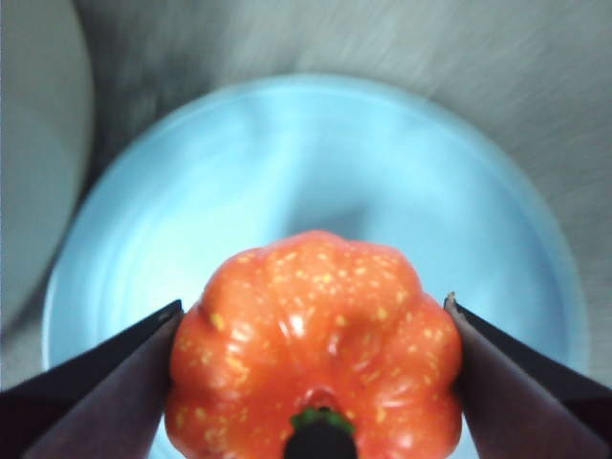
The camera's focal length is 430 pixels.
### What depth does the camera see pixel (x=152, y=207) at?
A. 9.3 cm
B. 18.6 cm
B

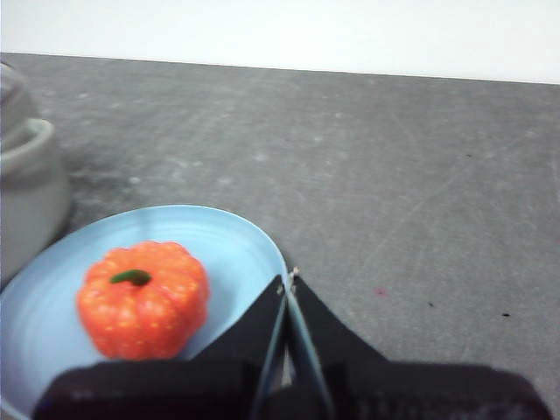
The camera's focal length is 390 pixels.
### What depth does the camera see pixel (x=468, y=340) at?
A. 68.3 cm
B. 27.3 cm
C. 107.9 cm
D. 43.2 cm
B

